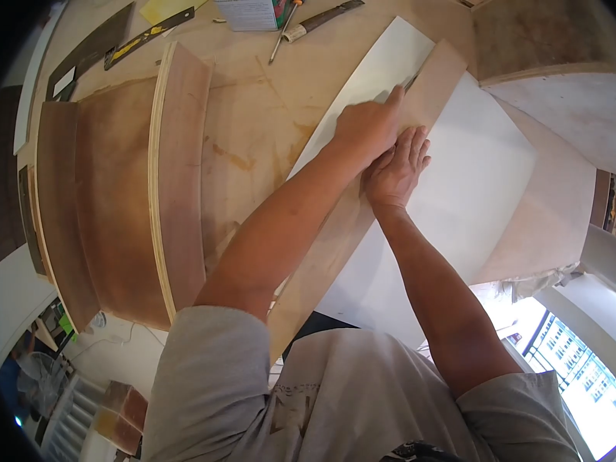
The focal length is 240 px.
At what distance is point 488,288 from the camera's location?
148.3 cm

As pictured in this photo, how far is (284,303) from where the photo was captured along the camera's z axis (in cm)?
47.6

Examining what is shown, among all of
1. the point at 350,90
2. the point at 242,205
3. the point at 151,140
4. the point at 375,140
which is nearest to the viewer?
the point at 151,140

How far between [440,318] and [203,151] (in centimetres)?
45.9

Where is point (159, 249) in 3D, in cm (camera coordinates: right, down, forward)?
(-21.1, 2.4, 28.7)

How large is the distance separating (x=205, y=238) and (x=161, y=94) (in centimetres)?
29.2

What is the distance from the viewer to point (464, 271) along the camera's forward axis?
0.48 meters

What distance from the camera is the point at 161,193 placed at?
0.27m

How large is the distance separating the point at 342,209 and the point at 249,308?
0.801 ft

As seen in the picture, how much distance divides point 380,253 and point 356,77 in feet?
1.15

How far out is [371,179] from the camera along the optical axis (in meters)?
0.38

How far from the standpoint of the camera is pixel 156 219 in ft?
0.90

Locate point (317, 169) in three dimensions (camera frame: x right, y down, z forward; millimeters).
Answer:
(11, -76, 288)

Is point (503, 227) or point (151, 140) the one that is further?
point (503, 227)

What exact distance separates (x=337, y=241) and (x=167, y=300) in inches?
12.32

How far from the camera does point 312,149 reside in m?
0.39

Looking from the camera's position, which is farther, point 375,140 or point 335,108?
point 335,108

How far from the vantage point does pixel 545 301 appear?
4.393ft

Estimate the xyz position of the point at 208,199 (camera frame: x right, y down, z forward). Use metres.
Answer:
(-0.191, -0.061, 0.422)

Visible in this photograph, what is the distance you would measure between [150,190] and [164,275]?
12.4 cm

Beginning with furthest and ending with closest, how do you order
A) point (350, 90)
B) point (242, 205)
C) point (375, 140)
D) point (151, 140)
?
1. point (242, 205)
2. point (350, 90)
3. point (375, 140)
4. point (151, 140)

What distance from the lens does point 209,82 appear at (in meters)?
0.34
